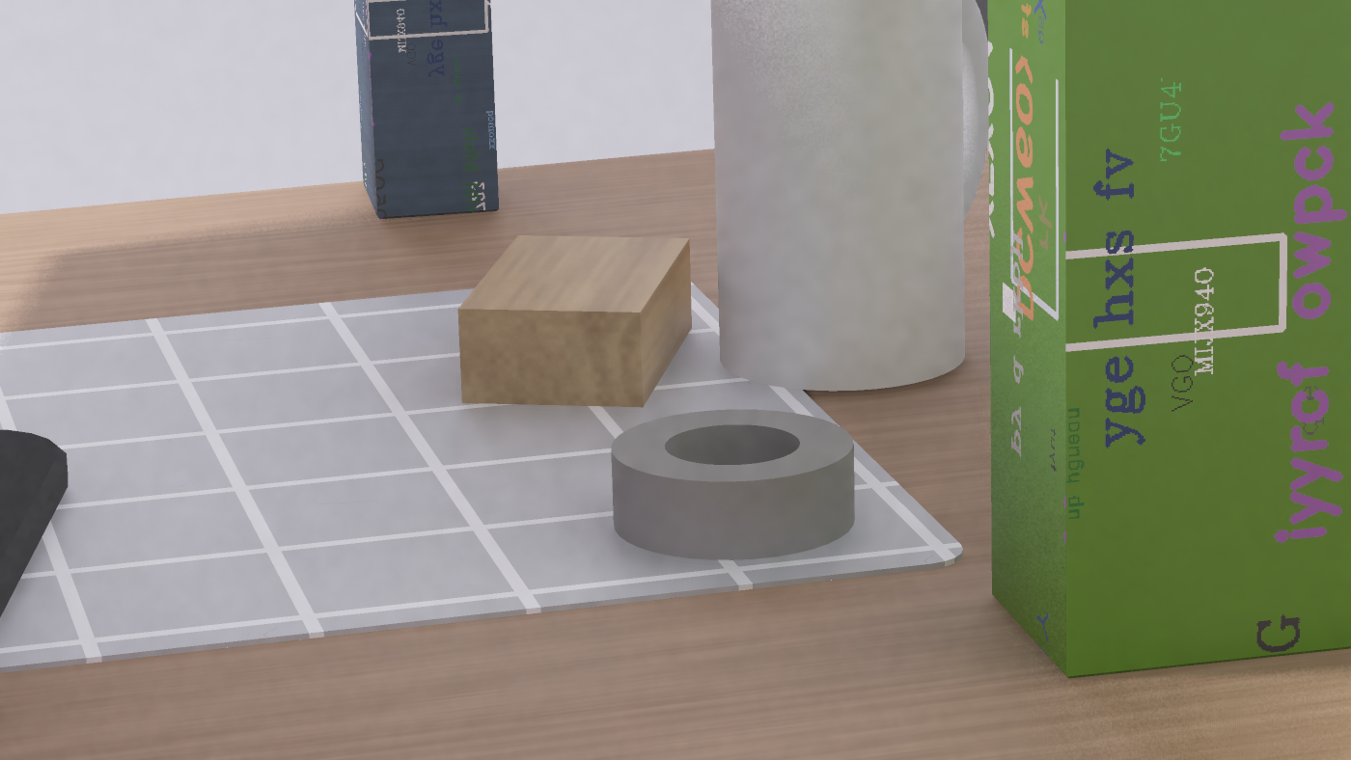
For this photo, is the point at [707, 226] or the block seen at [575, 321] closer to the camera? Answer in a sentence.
Pretty sure it's the block seen at [575, 321].
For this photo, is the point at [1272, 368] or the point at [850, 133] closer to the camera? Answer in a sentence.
Pretty sure it's the point at [1272, 368].
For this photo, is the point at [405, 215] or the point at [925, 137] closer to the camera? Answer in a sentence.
Pretty sure it's the point at [925, 137].
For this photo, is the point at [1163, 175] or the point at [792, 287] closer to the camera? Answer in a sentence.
Pretty sure it's the point at [1163, 175].
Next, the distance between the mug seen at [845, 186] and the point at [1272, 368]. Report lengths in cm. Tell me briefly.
Roughly 22.1 cm.
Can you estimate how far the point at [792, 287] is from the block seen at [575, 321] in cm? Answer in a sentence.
It comes to 5.7 cm.
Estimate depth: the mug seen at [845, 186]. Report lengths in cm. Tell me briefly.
About 109.0 cm from the camera.
